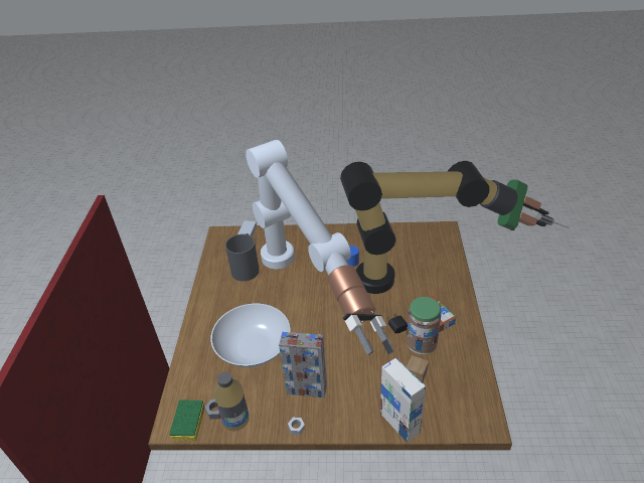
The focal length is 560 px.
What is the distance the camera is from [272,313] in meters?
1.428

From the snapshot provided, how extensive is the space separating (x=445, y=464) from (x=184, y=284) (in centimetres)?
145.6

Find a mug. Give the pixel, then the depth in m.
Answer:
[245, 261], 1.530 m

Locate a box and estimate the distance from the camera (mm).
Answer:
(401, 398), 1112 mm

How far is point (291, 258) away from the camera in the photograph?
1607 mm

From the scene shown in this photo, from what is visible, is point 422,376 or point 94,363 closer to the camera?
point 422,376

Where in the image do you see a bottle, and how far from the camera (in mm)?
[230, 403], 1156 mm

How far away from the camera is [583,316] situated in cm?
244.3

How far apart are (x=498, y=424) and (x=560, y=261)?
67.76 inches

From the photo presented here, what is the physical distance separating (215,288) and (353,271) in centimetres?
43.9

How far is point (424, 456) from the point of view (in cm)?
199.5

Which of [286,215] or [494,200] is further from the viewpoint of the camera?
[286,215]

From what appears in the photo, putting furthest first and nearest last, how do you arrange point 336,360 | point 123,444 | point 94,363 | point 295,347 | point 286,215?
point 123,444 → point 94,363 → point 286,215 → point 336,360 → point 295,347

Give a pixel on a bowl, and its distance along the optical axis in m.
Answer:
(249, 335), 1.422 m

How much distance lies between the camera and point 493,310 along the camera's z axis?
98.24 inches

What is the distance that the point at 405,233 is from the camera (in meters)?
1.698

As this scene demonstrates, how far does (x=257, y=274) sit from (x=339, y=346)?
0.350 metres

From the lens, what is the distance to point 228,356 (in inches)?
53.52

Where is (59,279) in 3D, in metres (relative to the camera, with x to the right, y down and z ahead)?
(-0.679, 0.098, 1.446)

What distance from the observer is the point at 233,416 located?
118.8cm

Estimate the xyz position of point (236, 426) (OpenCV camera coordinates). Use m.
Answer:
(-0.185, 0.402, 1.214)
